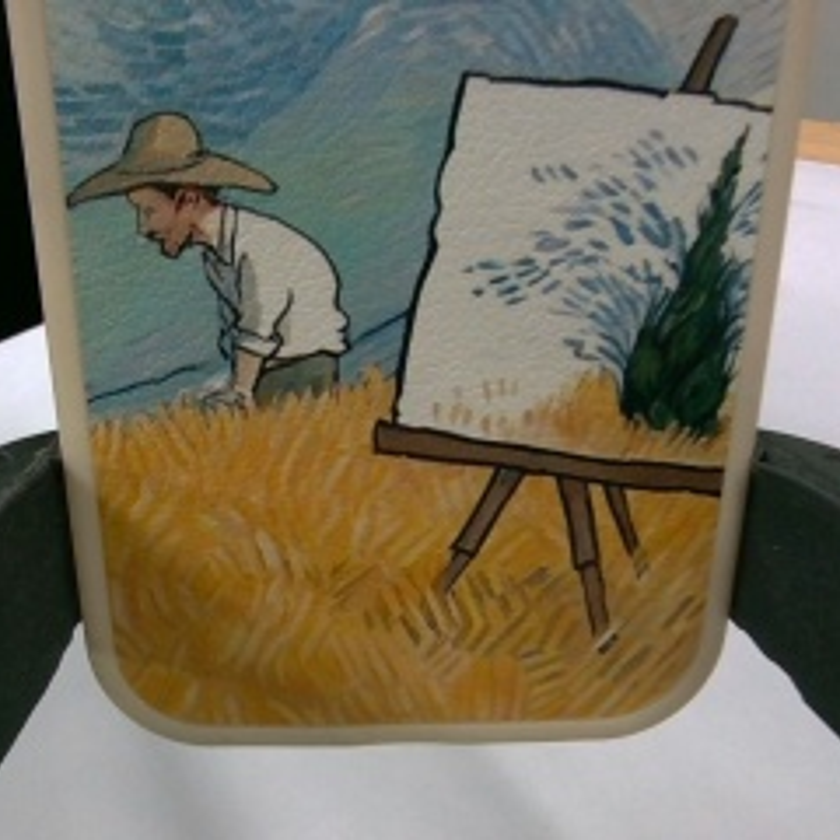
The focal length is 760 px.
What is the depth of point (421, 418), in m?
0.077
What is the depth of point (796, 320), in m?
0.289
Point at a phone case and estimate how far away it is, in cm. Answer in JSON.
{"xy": [407, 211], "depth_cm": 7.2}
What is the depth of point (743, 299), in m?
0.074
